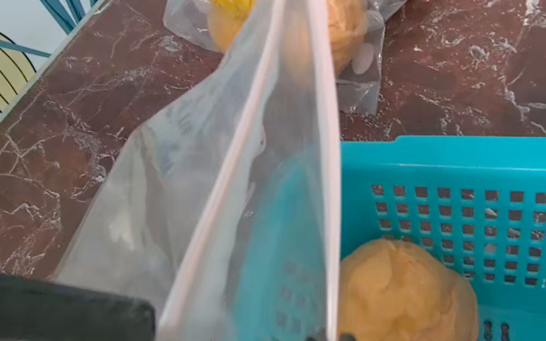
### Would the spot at pixel (372, 250) be more than 4 in from the camera in this shot?
A: Yes
B: No
A: Yes

### I want to know how far the spot at pixel (372, 85) is from the camera.
A: 8.9 in
B: 4.4 in
C: 12.5 in
D: 6.3 in
C: 12.5 in

### What depth would a depth sensor at the camera report for the spot at pixel (194, 66)?
A: 17.3 in
B: 11.2 in
A: 17.3 in

### The spot at pixel (181, 64) is how far from the camera?
A: 17.6 in
B: 9.8 in
A: 17.6 in

### The spot at pixel (154, 109) closer than the spot at pixel (54, 25)?
A: No
B: Yes
B: Yes

